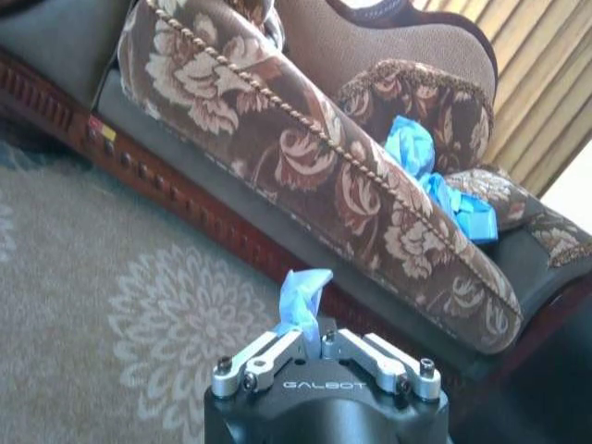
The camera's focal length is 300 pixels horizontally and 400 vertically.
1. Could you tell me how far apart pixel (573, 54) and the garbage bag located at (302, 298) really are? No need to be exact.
3.34 m.
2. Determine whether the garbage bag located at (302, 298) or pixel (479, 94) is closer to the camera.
The garbage bag located at (302, 298).
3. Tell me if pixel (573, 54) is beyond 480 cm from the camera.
No.
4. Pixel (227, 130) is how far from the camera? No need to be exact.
0.63 m.
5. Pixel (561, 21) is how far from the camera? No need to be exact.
2.37 m.
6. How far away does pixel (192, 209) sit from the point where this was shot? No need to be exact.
0.77 m.
